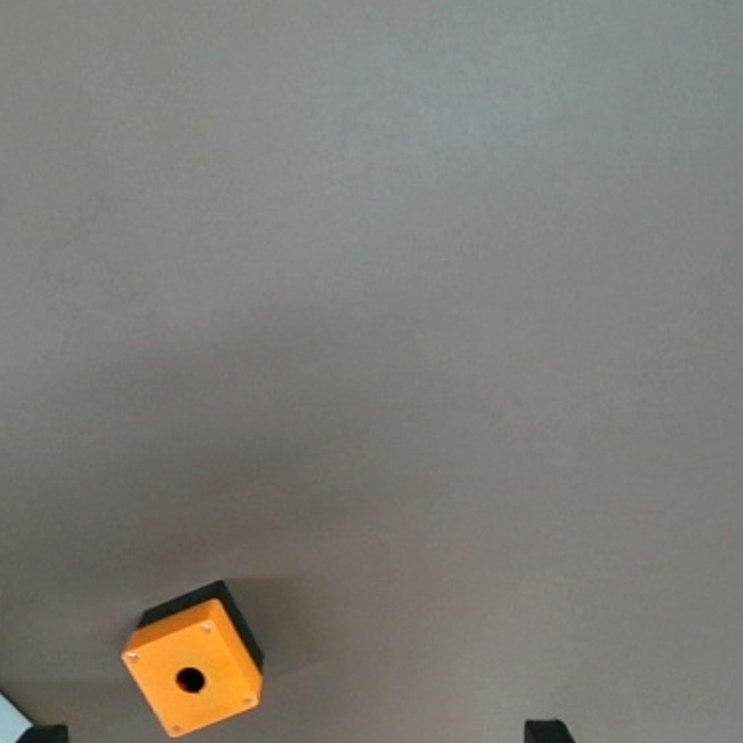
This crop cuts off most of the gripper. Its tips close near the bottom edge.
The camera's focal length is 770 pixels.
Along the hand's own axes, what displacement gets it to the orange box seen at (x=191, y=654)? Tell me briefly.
It's 9.6 cm left, 12.4 cm down and 36.6 cm forward.

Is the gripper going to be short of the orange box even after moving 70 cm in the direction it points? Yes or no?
no

